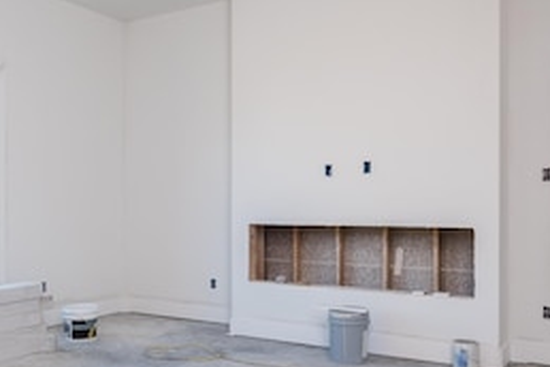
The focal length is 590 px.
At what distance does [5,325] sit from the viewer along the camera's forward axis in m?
4.58

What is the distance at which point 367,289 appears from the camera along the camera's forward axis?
16.8 ft

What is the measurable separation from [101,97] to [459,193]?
159 inches

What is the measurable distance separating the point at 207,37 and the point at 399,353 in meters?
3.77

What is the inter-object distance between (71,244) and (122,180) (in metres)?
1.07

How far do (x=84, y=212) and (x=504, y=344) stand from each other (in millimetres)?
4318

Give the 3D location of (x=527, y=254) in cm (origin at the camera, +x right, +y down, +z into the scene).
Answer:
(200, 58, 488)

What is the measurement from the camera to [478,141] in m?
4.71

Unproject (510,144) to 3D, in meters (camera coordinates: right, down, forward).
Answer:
(1.89, -0.31, 4.96)

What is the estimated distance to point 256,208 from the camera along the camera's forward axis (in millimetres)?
5626

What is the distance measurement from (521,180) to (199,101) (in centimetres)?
332

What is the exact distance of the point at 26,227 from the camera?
5.71 meters

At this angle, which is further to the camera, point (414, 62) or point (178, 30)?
point (178, 30)

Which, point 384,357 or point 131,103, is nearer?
point 384,357

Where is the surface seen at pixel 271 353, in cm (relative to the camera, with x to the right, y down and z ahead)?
(-5, 143, 497)

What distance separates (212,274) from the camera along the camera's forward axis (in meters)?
6.29

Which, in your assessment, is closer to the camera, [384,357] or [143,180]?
[384,357]

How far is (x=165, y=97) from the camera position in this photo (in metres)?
6.68

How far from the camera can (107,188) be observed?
264 inches

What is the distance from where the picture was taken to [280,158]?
5539mm

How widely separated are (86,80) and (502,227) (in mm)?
4470
